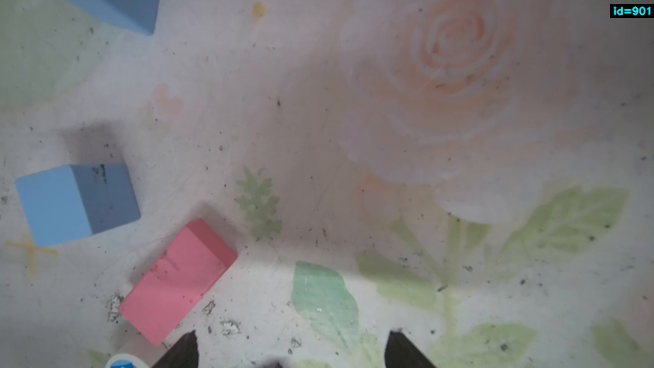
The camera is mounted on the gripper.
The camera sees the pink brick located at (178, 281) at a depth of 0.12 m.
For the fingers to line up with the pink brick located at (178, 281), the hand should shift 0.06 m left.
